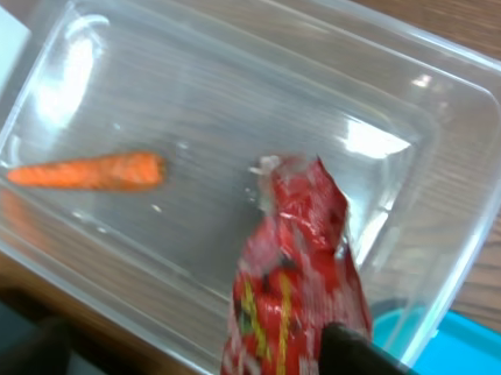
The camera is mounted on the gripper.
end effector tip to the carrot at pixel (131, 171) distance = 187 mm
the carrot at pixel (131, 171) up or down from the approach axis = down
